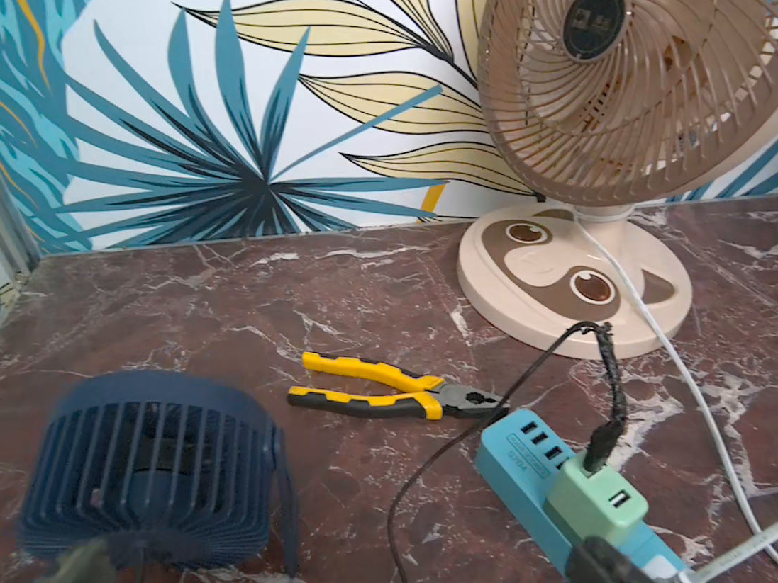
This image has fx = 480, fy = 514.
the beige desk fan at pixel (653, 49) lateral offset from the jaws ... Right 205mm
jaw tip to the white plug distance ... 274mm
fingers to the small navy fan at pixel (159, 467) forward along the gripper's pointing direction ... 105mm
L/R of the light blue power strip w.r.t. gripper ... Right
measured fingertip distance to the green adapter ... 222mm
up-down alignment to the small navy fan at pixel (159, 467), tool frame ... Down 87mm
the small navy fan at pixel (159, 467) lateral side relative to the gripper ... Left
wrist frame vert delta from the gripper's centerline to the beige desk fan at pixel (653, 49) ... Up 78mm
